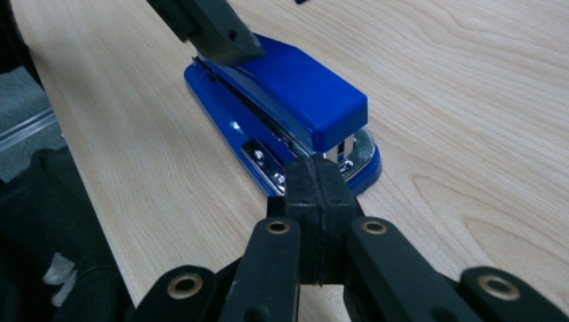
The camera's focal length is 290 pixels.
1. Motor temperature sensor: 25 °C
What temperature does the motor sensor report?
The motor sensor reports 25 °C.
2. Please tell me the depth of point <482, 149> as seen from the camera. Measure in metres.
approximately 0.143 m
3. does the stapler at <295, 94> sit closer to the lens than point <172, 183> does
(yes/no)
yes
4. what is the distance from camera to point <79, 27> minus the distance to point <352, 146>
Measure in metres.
approximately 0.125 m
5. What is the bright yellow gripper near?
The gripper is black rather than yellow, and it is near a blue stapler.
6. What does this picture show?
A blue stapler sits on a light wood-grain table, with the black parts of a gripper reaching towards it.
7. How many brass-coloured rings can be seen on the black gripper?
There are four brass-coloured rings.
